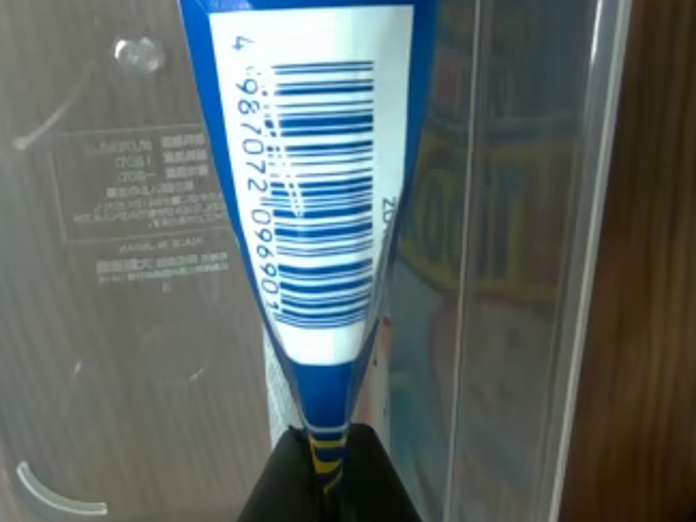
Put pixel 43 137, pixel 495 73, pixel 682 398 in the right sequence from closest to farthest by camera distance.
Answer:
pixel 43 137 < pixel 495 73 < pixel 682 398

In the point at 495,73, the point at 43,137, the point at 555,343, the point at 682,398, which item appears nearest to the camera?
the point at 43,137

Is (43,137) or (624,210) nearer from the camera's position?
(43,137)

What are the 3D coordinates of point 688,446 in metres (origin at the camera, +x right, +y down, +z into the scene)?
(0.128, 0.070, 0.268)

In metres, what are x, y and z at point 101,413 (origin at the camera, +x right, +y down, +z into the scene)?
(-0.074, 0.046, 0.208)

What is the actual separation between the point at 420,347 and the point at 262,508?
156 millimetres

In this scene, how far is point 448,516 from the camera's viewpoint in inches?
10.28

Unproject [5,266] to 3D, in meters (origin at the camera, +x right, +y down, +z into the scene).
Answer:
(-0.091, 0.001, 0.182)

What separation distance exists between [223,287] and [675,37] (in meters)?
0.15

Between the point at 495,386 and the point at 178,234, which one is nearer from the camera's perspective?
the point at 178,234

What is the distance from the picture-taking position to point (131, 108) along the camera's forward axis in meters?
0.17

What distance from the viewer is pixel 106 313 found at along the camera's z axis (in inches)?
7.64

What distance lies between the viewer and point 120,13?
0.528 ft

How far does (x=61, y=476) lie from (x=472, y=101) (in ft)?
0.55

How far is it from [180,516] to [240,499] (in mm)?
20

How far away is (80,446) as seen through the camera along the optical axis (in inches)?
8.31

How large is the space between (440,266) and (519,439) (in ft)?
0.26

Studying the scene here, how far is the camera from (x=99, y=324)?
195 mm

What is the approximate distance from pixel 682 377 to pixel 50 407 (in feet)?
0.69

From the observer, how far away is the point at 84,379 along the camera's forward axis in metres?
0.20

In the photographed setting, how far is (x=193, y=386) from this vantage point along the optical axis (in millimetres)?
210

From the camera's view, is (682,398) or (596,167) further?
(682,398)

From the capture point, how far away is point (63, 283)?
18.8 centimetres
